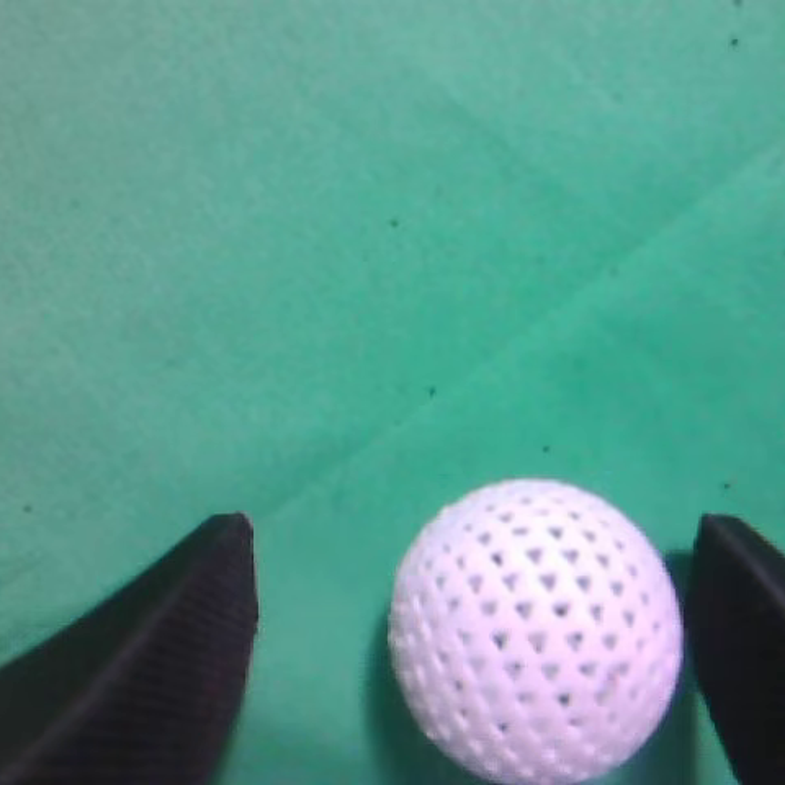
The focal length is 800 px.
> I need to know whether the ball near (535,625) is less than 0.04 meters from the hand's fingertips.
yes
